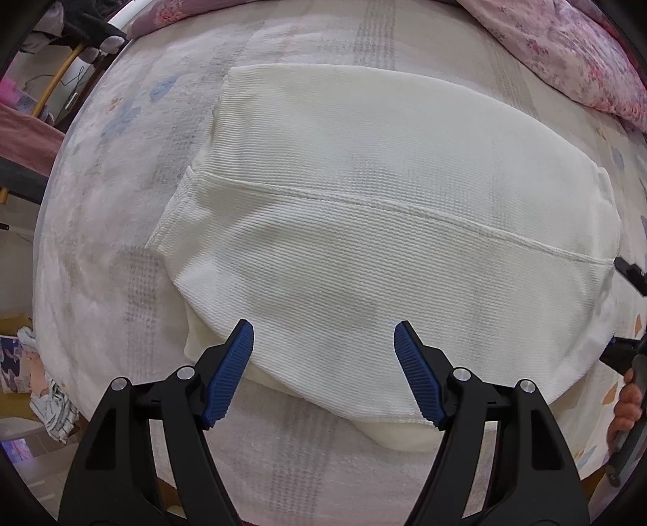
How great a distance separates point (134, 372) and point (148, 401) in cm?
23.4

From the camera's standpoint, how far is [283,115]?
0.204m

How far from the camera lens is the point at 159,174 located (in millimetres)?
238

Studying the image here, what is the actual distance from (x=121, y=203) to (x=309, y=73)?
0.281 m

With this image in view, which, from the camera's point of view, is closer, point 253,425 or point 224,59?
point 253,425

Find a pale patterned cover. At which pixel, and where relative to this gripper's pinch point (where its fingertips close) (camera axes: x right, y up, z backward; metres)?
(133,226), offset (-0.229, 0.078, -0.102)

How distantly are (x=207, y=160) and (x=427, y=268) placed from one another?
0.683ft

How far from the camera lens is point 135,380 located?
0.684 feet

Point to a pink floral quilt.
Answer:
(574, 53)

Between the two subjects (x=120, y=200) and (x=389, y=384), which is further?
(x=120, y=200)

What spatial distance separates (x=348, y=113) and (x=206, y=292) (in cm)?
19.6

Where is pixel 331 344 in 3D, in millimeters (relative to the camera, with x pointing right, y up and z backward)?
(4, -56, -167)

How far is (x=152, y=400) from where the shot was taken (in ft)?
0.205

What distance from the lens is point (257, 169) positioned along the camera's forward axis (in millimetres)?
193

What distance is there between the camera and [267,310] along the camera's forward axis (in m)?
0.177

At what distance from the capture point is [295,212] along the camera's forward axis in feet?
0.577

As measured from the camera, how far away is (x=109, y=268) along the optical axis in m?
0.232

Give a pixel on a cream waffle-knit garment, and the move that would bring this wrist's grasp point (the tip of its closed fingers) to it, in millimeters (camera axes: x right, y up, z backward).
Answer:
[384, 226], offset (41, 60, -38)

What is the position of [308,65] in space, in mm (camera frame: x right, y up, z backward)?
(-18, 211, -207)
